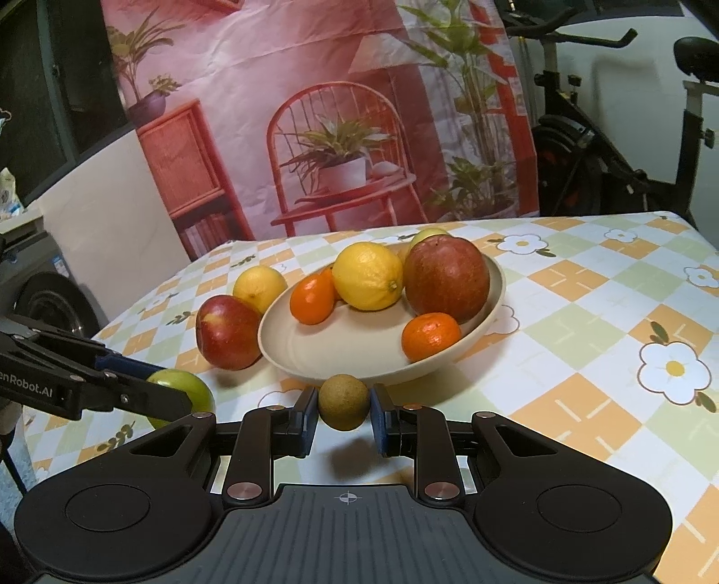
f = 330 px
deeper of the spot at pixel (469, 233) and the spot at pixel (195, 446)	spot at pixel (469, 233)
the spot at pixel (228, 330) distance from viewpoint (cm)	25
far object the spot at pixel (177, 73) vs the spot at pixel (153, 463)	spot at pixel (177, 73)
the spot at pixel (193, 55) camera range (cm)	66
